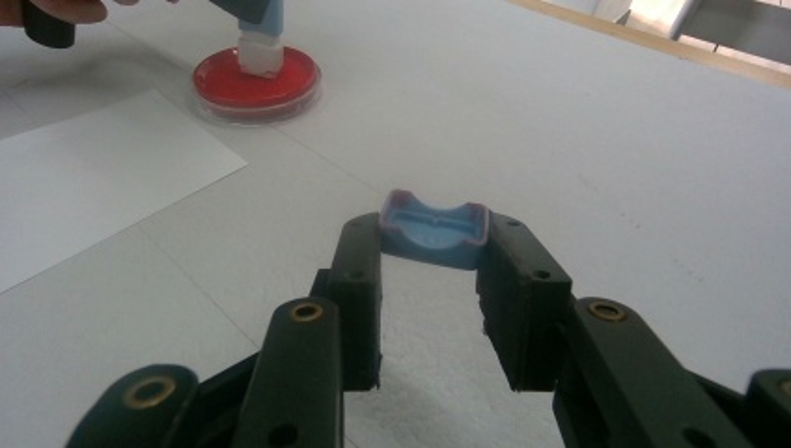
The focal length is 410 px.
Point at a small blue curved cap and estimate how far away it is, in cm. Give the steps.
Pixel: (433, 228)
Edge pixels: (380, 220), (486, 239)
Size in the image = sqrt((486 - 380)**2 + (239 - 220)**2) = 108 px
Physical size ~ 2.2 cm
Distance = focal length * physical size / size in the image = 410 * 2.2 / 108 = 8.4 cm
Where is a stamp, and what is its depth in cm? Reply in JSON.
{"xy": [262, 38], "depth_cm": 23.3}
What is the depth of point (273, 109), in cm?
23.4
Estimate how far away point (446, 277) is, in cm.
17.4
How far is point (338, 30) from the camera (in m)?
0.337
